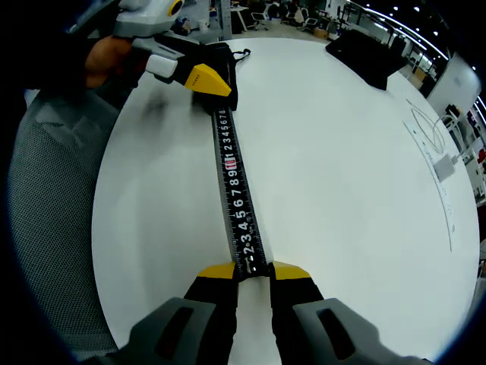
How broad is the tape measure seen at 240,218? 25 mm
